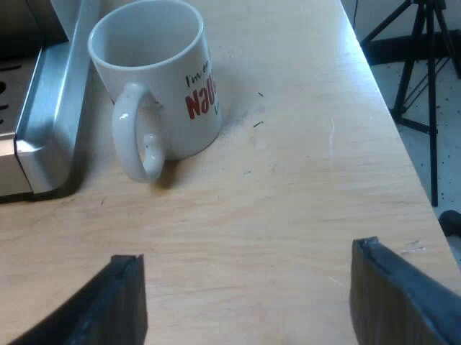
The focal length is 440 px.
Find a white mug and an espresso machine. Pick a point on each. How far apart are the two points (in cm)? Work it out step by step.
White mug: at (148, 47), depth ≈ 35.6 cm
Espresso machine: at (44, 32), depth ≈ 38.0 cm
Difference in the image plane ≈ 9.5 cm
Depth difference = 38.0 - 35.6 = 2.4 cm
Total distance = sqrt(difference in the image plane^2 + depth difference^2) = sqrt(9.5^2 + 2.4^2) = 9.8 cm
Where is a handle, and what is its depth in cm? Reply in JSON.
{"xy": [146, 172], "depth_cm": 31.8}
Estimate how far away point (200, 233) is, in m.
0.314
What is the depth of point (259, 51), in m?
0.433
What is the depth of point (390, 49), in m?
1.507
